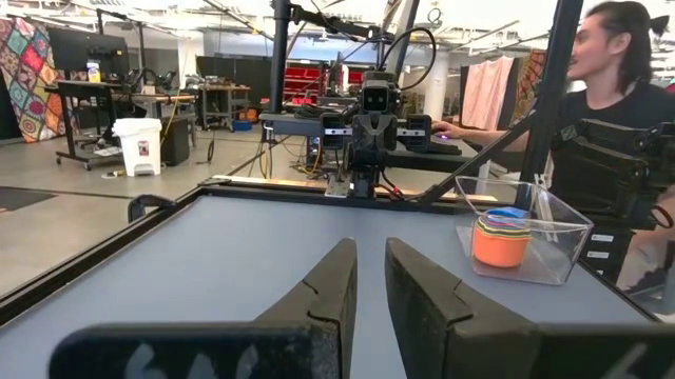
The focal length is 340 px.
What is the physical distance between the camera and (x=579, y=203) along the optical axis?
0.835 meters

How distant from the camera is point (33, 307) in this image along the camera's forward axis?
38.0 cm

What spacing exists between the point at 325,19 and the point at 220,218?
0.883 m

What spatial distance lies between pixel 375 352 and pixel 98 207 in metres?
3.417

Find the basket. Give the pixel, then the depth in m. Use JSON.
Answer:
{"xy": [554, 237], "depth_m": 0.456}

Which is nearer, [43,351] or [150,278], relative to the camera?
[43,351]

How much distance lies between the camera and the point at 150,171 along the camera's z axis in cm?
400.1

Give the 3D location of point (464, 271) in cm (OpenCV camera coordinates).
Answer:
(18.6, 11.7, 51.2)

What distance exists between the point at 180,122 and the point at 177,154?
45.9cm

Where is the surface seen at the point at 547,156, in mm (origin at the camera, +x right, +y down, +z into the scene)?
(426, -76, 698)

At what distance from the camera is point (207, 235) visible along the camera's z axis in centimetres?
57.5

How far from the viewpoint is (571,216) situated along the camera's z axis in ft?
1.669

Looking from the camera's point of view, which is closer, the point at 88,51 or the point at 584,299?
the point at 584,299

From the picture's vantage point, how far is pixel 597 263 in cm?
74.7

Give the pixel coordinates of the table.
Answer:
(517, 161)

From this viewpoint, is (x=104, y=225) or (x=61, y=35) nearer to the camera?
(x=104, y=225)

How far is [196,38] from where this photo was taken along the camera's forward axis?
16.660 feet

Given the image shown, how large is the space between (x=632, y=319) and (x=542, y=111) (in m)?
0.414

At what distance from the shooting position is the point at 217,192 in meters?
0.772
